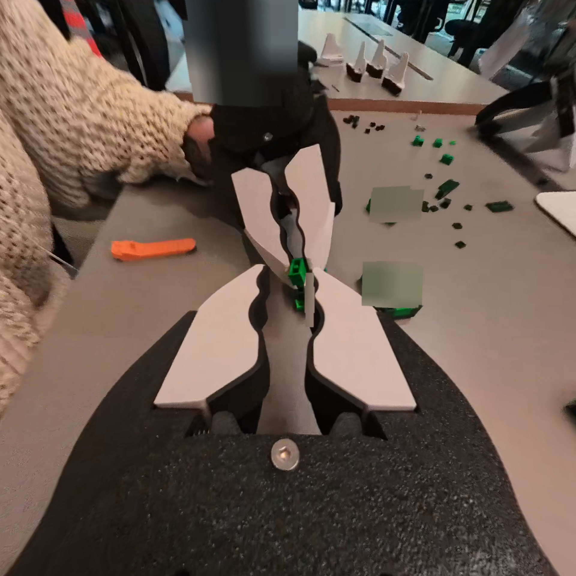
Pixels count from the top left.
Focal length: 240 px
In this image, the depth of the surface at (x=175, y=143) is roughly 0.258 meters.
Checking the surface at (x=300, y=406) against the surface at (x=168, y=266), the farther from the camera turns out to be the surface at (x=168, y=266).
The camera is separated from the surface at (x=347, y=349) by 0.078 meters.
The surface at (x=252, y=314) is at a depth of 0.094 meters.
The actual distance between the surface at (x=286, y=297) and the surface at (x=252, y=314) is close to 0.123 meters.
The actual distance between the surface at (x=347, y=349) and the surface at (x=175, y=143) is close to 0.286 meters.
